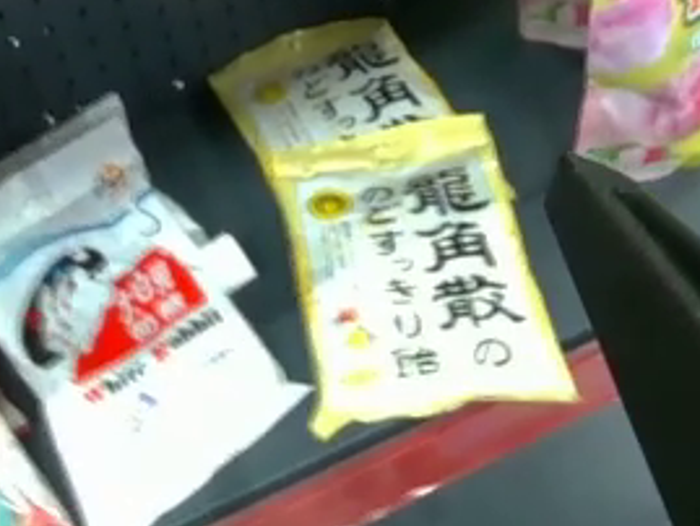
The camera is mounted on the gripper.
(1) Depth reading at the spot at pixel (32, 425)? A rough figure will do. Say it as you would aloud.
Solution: Forty-six centimetres.
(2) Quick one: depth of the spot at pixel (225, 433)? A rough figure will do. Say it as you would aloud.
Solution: Forty-five centimetres.
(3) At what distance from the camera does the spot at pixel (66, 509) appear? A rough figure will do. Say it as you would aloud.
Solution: Forty-five centimetres.
